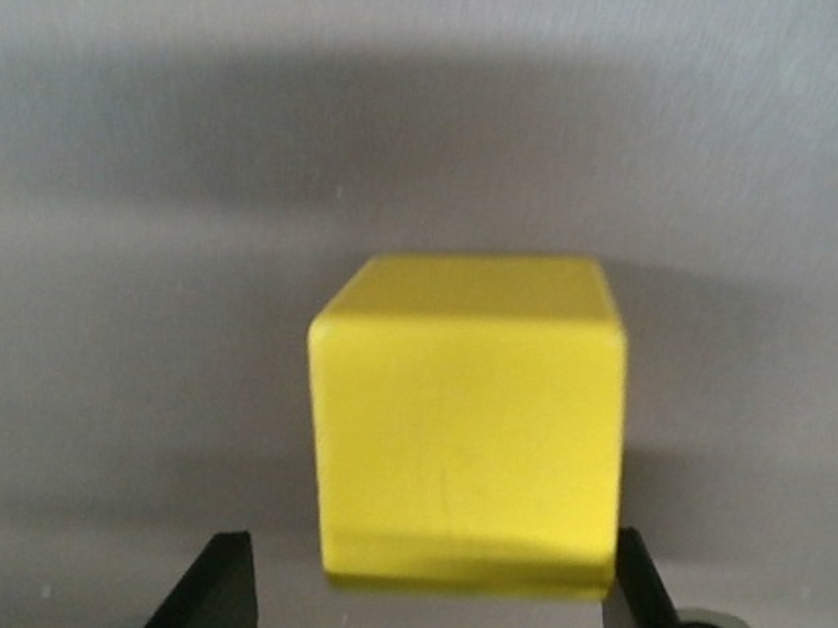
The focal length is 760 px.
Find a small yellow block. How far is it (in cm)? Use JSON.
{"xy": [470, 371], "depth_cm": 12.1}
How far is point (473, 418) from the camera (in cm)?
12.3
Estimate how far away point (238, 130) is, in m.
0.160
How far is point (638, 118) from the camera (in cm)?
15.3
